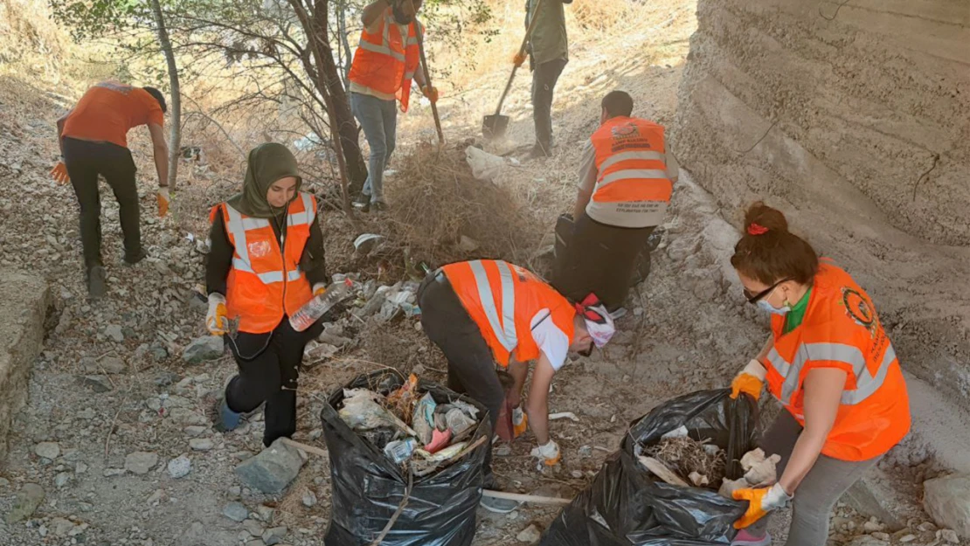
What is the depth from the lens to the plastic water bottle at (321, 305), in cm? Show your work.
Opposite edges: (291, 326), (351, 280)
True size parallel to the image plane ≈ 28.0 cm
Size in pixels = sqrt((351 - 291)^2 + (326 - 280)^2) = 76 px
Focal length ≈ 680 px
Distance from the camera = focal length * true size / size in pixels = 680 * 28.0 / 76 = 250.5 cm
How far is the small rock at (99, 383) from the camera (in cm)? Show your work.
Opposite edges: (83, 383), (111, 384)
True size parallel to the image plane ≈ 12.2 cm
Size in pixels = sqrt((111 - 83)^2 + (384 - 383)^2) = 28 px
Distance from the camera = focal length * true size / size in pixels = 680 * 12.2 / 28 = 296.3 cm
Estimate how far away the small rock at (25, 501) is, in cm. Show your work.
Opposite edges: (38, 484), (13, 523)
True size parallel to the image plane ≈ 16.5 cm
Size in pixels = sqrt((38 - 13)^2 + (523 - 484)^2) = 46 px
Distance from the camera = focal length * true size / size in pixels = 680 * 16.5 / 46 = 243.9 cm
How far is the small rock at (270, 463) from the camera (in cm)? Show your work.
Opposite edges: (251, 490), (294, 447)
True size parallel to the image plane ≈ 23.1 cm
Size in pixels = sqrt((294 - 251)^2 + (490 - 447)^2) = 61 px
Distance from the camera = focal length * true size / size in pixels = 680 * 23.1 / 61 = 257.5 cm
